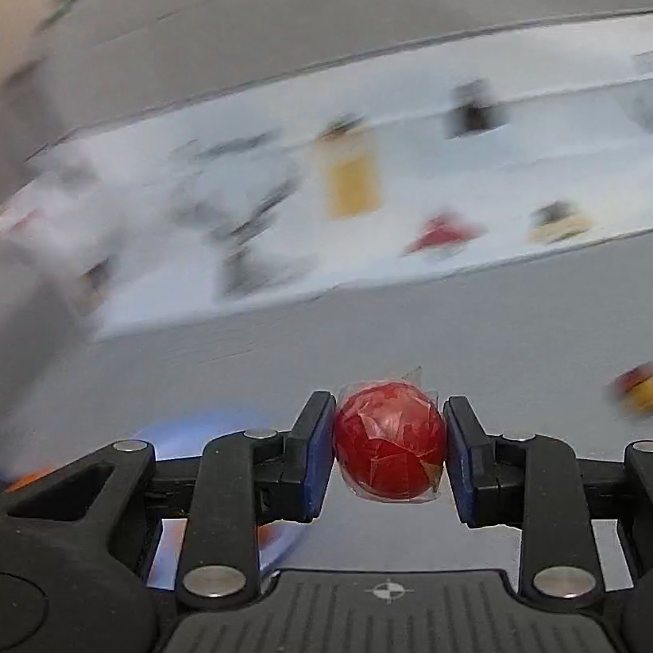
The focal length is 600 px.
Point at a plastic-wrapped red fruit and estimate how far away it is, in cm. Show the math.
Position in the image: (389, 430)
Opposite edges: (390, 381), (390, 500)
Apparent span = 500 - 381 = 119 px
Actual span ≈ 2.6 cm
Depth = focal length * actual span / apparent span = 600 * 2.6 / 119 = 13.1 cm
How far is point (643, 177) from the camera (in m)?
0.677
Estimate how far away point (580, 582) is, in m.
0.057
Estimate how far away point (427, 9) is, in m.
0.681
